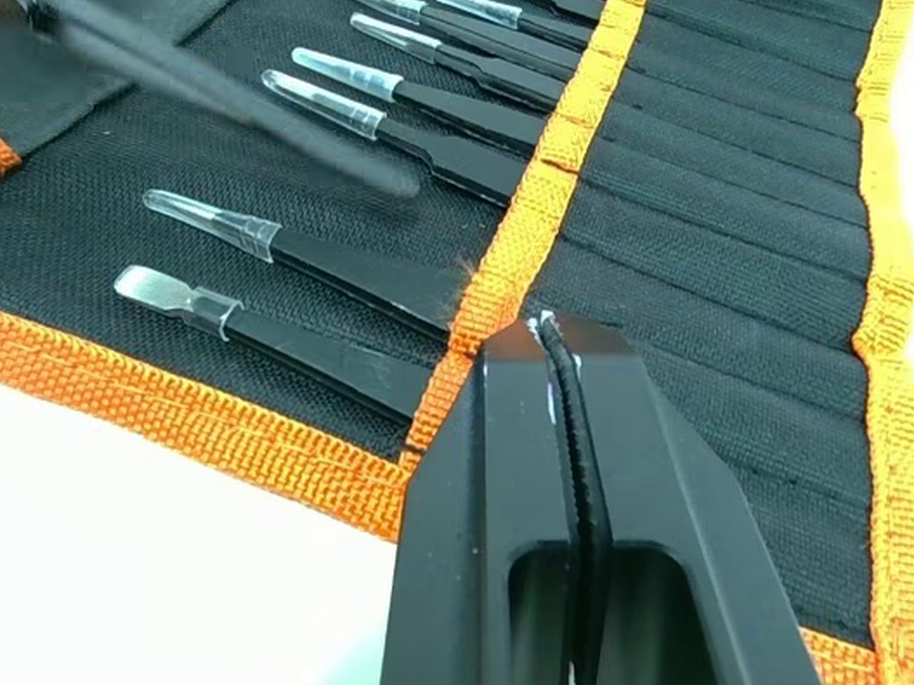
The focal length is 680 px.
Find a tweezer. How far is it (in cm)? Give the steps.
Position in the image: (380, 382)
Opposite edges: (118, 277), (419, 398)
Size in the image = sqrt((419 - 118)^2 + (398 - 277)^2) = 324 px
Actual size: about 5.3 cm
Depth = focal length * actual size / size in the image = 680 * 5.3 / 324 = 11.1 cm
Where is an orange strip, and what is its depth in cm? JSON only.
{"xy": [522, 240], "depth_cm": 12.1}
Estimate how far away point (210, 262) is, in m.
0.11
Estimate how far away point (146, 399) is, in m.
0.09
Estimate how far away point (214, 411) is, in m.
0.09
